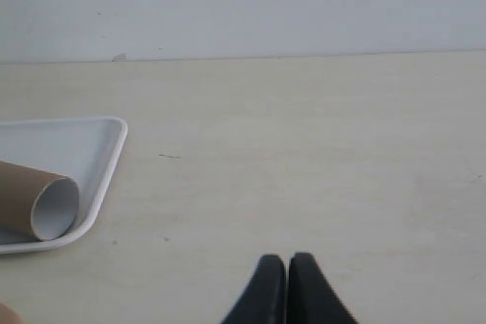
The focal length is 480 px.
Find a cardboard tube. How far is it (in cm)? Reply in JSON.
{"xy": [24, 200], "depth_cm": 35.8}
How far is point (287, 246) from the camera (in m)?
0.371
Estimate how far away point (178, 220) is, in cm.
39.9
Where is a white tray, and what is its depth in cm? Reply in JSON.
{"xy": [77, 148], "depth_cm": 48.7}
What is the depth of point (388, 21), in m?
0.641
